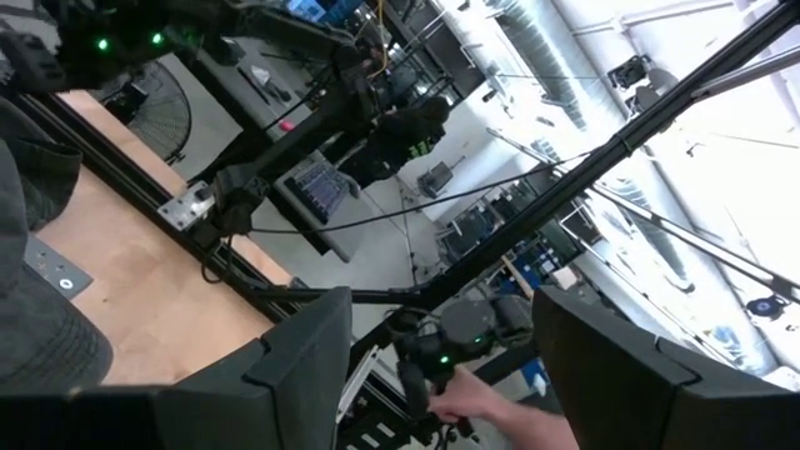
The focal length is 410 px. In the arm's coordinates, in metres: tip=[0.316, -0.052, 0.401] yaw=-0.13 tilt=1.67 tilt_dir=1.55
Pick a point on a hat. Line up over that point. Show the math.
Hat: at (54, 345)
Spot straight below the gripper: below the image
Gap right in the image: about -0.089 m
Gap up in the image: about 0.124 m
Image right, in the arm's axes = (cos(yaw), sin(yaw)) = (cos(-0.13), sin(-0.13)) = (0.992, -0.130)
Image up, in the arm's axes = (-sin(yaw), cos(yaw)) = (0.130, 0.992)
Move = gap right * image right + gap up * image up = -0.089 * (0.992, -0.130) + 0.124 * (0.130, 0.992) = (-0.072, 0.135) m
Goal = tip + move = (0.316, -0.052) + (-0.072, 0.135) = (0.244, 0.083) m
Length of the move = sqrt((-0.072)^2 + 0.135^2) = 0.153 m
Lined up before moving (within 0.02 m)? 0.153 >= 0.02, so no
